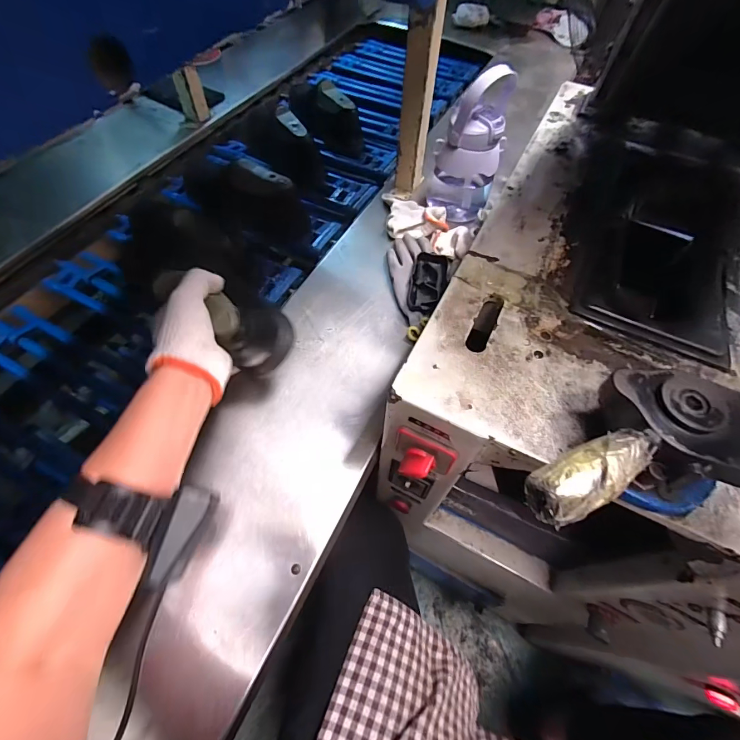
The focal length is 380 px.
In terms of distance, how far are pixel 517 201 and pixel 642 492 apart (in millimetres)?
375

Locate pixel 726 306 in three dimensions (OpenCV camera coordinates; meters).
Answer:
(0.379, -0.068, 0.410)

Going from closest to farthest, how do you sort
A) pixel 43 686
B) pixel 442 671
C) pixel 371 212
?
pixel 43 686 → pixel 442 671 → pixel 371 212

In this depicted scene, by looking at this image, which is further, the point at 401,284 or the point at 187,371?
the point at 401,284

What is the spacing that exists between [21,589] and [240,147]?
2.966ft

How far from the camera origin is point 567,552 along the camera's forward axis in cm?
56.0

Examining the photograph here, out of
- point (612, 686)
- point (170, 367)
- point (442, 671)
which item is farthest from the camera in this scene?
point (612, 686)

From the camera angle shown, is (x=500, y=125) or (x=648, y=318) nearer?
(x=648, y=318)

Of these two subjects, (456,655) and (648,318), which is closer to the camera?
(648,318)

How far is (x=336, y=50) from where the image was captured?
1.185 m

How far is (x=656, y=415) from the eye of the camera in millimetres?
263

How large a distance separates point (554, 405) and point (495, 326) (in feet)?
0.312

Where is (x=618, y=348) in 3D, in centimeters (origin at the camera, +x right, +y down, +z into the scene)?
(24.1, -2.1, 37.5)

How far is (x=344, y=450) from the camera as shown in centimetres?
48.3

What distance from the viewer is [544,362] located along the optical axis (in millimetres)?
364

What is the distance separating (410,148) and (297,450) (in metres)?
0.551

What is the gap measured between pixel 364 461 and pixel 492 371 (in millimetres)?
203

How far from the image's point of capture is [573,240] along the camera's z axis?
0.457 metres

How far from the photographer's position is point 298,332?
55.9 cm

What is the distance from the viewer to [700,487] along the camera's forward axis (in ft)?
0.942

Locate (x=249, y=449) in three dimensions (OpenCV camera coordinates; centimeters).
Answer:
(-14.7, 9.6, 46.9)

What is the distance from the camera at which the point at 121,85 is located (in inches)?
9.36

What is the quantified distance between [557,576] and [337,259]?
1.991 feet
